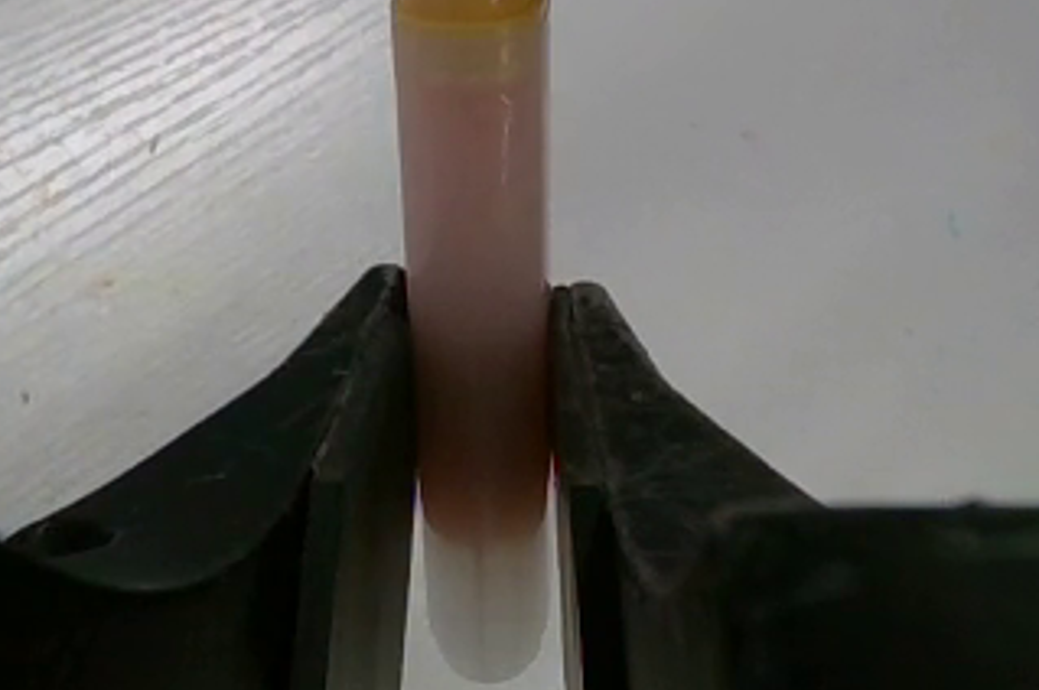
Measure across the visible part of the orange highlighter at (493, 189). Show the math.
Physical size: about 1.4 cm
Endpoints: (403, 190), (546, 189)
Size in the image = sqrt((546 - 403)^2 + (190 - 189)^2) = 143 px
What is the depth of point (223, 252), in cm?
26.4
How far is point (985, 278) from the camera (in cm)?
34.4
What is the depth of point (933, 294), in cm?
33.4
